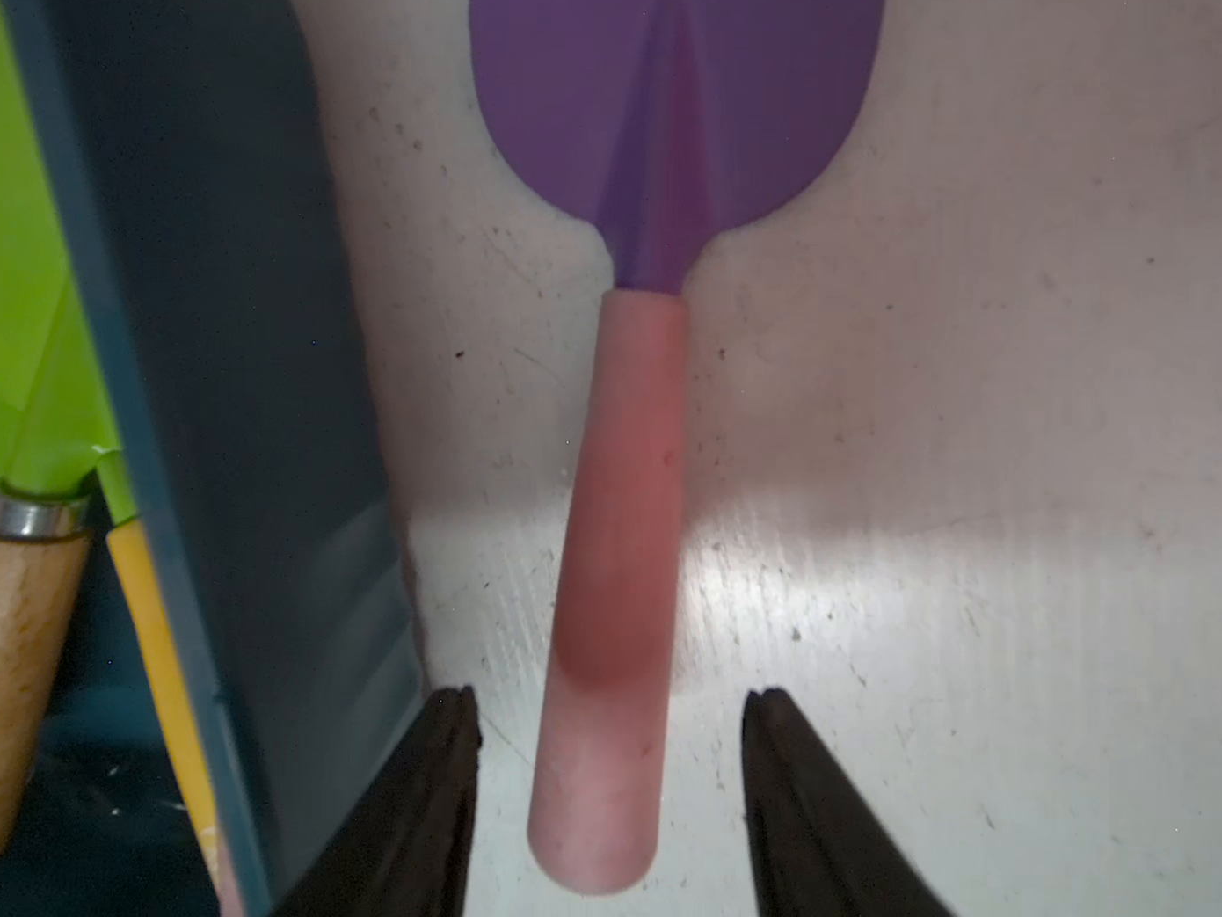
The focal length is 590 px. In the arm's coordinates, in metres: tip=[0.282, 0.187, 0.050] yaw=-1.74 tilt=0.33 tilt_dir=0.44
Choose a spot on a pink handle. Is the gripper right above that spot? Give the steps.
Pink handle: at (628, 513)
Spot straight below the gripper: (639, 673)
Gap right in the image ≈ -0.004 m
Gap up in the image ≈ 0.027 m
Image right, in the arm's axes = (cos(yaw), sin(yaw)) = (cos(-1.74), sin(-1.74)) = (-0.168, -0.986)
Image up, in the arm's axes = (-sin(yaw), cos(yaw)) = (0.986, -0.168)
Move = gap right × image right + gap up × image up = -0.004 × (-0.168, -0.986) + 0.027 × (0.986, -0.168) = (0.027, -0.001) m
New position = tip + move = (0.282, 0.187) + (0.027, -0.001) = (0.309, 0.186) m
Distance to move = √(0.027² + (-0.001)²) = 0.027 m
Lined up (within 0.02 m)? 0.027 ≥ 0.02, so no
